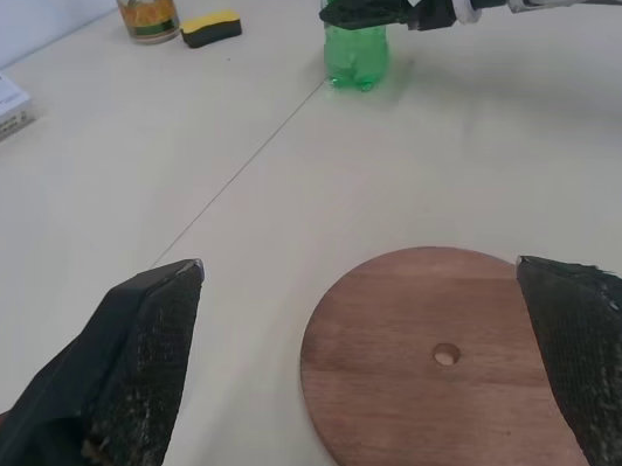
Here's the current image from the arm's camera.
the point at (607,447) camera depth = 69 mm
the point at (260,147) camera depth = 392 mm
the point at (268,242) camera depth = 309 mm
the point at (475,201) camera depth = 315 mm
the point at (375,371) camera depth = 223 mm
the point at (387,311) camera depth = 247 mm
